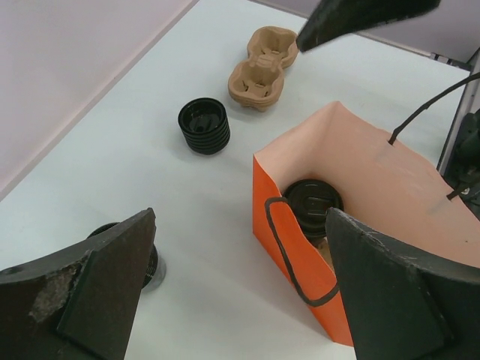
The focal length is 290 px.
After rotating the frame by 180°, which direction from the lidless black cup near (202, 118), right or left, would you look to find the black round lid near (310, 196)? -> Left.
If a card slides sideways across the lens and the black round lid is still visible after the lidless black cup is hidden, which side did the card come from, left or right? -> Left.
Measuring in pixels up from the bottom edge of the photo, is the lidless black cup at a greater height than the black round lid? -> Yes.
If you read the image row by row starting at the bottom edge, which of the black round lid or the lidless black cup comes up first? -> The black round lid.
